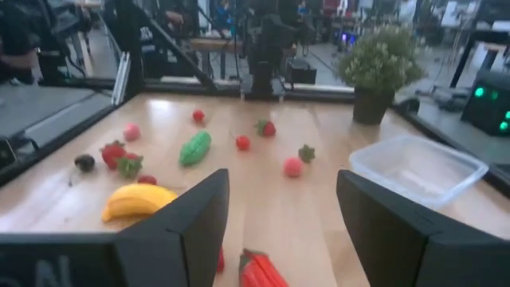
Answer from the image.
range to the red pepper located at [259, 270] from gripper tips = 14.7 centimetres.
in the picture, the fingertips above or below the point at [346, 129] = Below.
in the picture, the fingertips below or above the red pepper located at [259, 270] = Above.
